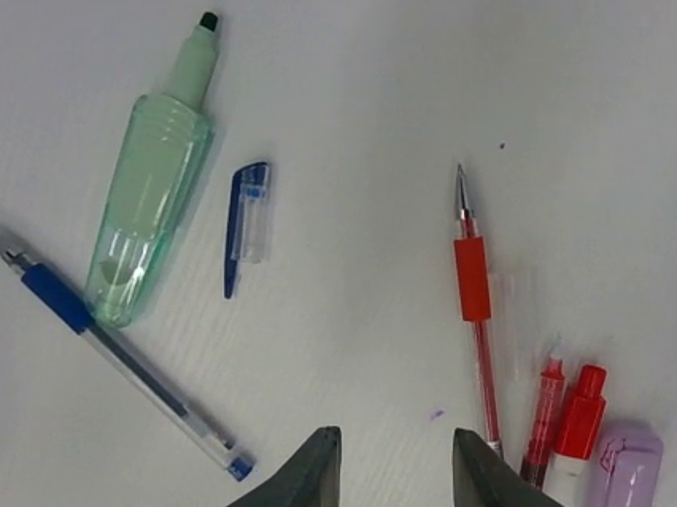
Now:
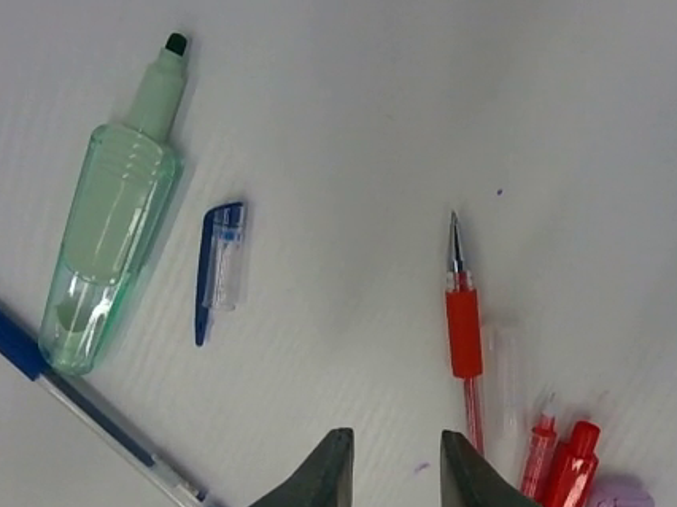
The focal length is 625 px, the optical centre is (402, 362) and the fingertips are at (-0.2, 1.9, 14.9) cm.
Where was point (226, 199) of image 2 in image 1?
[253, 159]
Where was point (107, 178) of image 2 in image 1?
[148, 142]
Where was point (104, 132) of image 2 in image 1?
[145, 101]
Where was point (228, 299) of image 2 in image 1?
[254, 254]
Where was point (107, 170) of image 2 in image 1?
[148, 134]
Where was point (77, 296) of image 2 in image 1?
[119, 251]
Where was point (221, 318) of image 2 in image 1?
[248, 272]
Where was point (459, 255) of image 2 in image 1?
[465, 204]
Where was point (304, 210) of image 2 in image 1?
[323, 169]
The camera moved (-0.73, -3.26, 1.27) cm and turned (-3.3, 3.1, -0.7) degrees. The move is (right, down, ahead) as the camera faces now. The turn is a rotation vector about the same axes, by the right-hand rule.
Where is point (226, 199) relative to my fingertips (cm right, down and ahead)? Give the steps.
Match in image 1: (253, 159)
Lens distortion: small
Corrected for the turn = (253, 159) rotated by (3.3, -3.1, 0.7) degrees = (216, 113)
Disparity in y = 113 - 199 = -86 px
Pixels from centre = 113 - 362 = -249 px
Depth = (focal length · move down - pixels from centre · move ahead) / disparity = (625 · (-3.26) - (-249) · 1.27) / (-86) = (-2037.5 - (-316.23)) / (-86) = -1721.27 / (-86) = 20.0 cm
Right of the camera = (x - centre x) · depth / focal length = (226 - 402) · 20.0 / 625 = -5.6 cm
Down from the camera = (y - centre y) · depth / focal length = (199 - 362) · 20.0 / 625 = -5.2 cm
Offset = (right, down, depth) - fingertips = (-5.6, -5.2, 20.0) - (-0.2, 1.9, 14.9) = (-5.4, -7.1, 5.1) cm
Would the fingertips close on that exact spot? no
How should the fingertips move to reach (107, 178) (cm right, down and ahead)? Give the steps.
Match in image 1: (148, 142)
Lens distortion: small
Corrected for the turn = (148, 142) rotated by (3.3, -3.1, 0.7) degrees = (104, 91)
Disparity in y = 91 - 178 = -87 px
Pixels from centre = 91 - 362 = -271 px
Depth = (focal length · move down - pixels from centre · move ahead) / disparity = (625 · (-3.26) - (-271) · 1.27) / (-87) = (-2037.5 - (-344.17)) / (-87) = -1693.33 / (-87) = 19.5 cm
Right of the camera = (x - centre x) · depth / focal length = (107 - 402) · 19.5 / 625 = -9.2 cm
Down from the camera = (y - centre y) · depth / focal length = (178 - 362) · 19.5 / 625 = -5.7 cm
Offset = (right, down, depth) - fingertips = (-9.2, -5.7, 19.5) - (-0.2, 1.9, 14.9) = (-9.0, -7.6, 4.6) cm
Would the fingertips close on that exact spot? no
